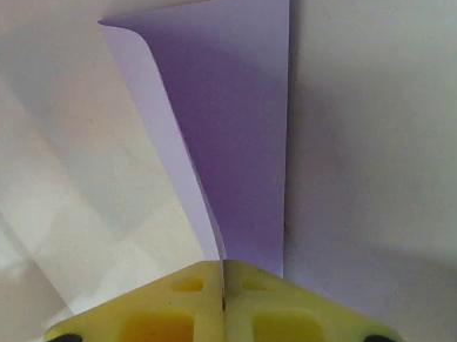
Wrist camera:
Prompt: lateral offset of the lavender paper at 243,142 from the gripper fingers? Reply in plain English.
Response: To line the gripper up with the lavender paper at 243,142, it needs to move 0.005 m right.

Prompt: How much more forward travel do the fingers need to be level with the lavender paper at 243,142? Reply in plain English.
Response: The approach-axis offset between the TCP and the lavender paper at 243,142 is 0.030 m.

